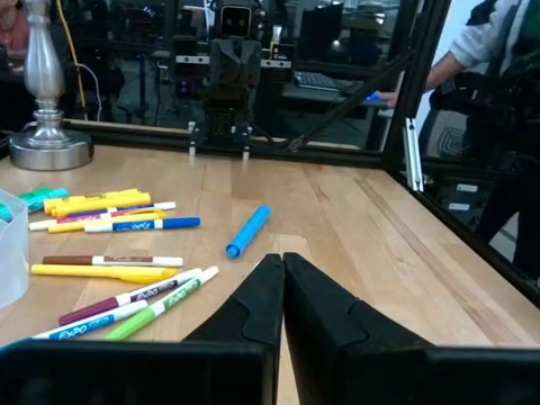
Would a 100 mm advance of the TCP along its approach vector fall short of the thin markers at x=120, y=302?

Yes.

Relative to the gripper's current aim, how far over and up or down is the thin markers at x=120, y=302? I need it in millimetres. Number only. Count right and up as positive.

[-117, -134]

